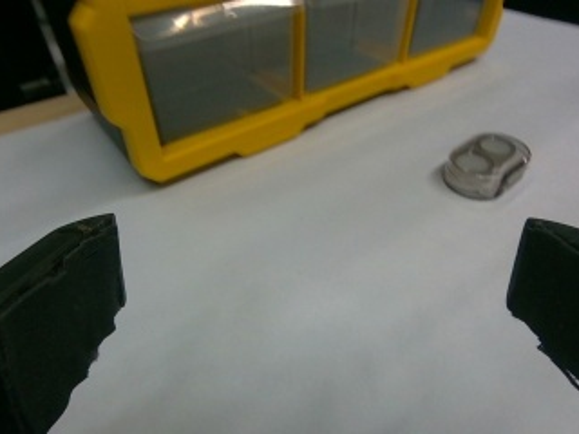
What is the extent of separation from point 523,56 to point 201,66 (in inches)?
14.97

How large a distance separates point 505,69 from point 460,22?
2.90 inches

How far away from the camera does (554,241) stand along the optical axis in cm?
7.7

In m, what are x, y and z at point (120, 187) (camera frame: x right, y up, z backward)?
(-0.117, 0.021, -0.268)

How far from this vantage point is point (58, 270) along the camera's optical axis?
0.067 m

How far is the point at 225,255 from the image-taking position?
0.223 metres

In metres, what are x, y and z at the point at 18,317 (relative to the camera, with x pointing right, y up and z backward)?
(-0.041, -0.015, -0.057)

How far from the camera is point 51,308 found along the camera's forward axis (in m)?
0.064

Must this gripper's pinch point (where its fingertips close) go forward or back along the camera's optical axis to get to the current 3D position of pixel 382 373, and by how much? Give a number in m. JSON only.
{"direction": "forward", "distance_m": 0.059}

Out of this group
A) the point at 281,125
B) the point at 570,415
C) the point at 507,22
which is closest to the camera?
the point at 570,415

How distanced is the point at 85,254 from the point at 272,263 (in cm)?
14.9

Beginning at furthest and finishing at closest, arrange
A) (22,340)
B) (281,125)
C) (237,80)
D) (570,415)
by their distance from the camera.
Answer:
(281,125) → (237,80) → (570,415) → (22,340)

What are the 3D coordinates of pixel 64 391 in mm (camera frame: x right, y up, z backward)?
(-39, -30, -67)

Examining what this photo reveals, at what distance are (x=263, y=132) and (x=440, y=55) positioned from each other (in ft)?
0.693

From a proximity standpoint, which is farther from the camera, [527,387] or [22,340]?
[527,387]

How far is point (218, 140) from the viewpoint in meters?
0.270

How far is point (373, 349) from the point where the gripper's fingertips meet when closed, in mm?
92

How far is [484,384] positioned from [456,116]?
0.241 m

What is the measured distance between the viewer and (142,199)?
0.258m

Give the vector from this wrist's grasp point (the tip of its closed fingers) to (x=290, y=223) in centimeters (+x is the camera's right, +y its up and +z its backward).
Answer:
(-0.6, 0.4, -12.8)

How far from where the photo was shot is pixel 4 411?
5.6 cm

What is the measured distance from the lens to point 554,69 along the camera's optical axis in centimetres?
41.5

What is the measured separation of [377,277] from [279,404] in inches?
3.32

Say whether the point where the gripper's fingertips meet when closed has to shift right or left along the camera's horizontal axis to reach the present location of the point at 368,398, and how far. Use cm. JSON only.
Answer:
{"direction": "right", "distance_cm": 2.6}

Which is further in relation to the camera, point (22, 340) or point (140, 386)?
point (140, 386)

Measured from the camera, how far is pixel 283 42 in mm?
271

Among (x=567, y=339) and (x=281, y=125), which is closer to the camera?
(x=567, y=339)
